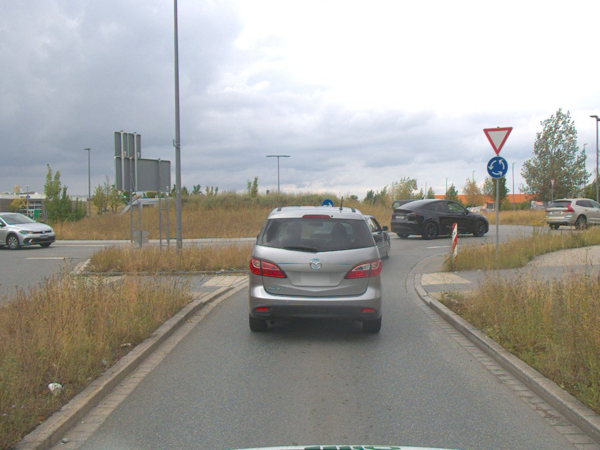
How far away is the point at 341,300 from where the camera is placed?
7143mm

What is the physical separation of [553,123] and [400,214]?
45.0 m

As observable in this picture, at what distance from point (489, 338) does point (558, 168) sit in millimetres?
61639

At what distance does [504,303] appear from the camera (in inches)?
305

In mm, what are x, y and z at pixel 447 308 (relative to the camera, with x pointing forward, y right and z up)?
(9129, 2239, -1214)

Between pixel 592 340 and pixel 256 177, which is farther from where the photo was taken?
pixel 256 177

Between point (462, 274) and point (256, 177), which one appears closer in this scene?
point (462, 274)

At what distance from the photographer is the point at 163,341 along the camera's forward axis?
718 cm

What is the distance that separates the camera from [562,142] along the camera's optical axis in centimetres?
6380

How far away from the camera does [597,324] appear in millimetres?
5476

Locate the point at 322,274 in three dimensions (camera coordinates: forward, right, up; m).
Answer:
(7.50, 0.28, -0.58)

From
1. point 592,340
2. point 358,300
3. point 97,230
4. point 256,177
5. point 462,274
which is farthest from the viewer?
point 256,177

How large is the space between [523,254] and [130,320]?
36.4 feet

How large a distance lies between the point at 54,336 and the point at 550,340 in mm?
5048

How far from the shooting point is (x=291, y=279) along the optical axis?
287 inches

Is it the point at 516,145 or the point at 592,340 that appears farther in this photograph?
the point at 516,145

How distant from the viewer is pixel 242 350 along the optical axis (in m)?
7.07

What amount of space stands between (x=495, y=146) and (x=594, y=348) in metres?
12.3

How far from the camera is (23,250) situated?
24680 mm

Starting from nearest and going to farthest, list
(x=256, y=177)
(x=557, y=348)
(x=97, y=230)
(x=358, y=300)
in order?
1. (x=557, y=348)
2. (x=358, y=300)
3. (x=97, y=230)
4. (x=256, y=177)

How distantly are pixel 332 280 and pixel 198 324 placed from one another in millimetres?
2229

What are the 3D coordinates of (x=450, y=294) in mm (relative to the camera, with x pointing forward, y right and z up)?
(10727, 2685, -1177)

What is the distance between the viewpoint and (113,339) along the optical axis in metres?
6.39
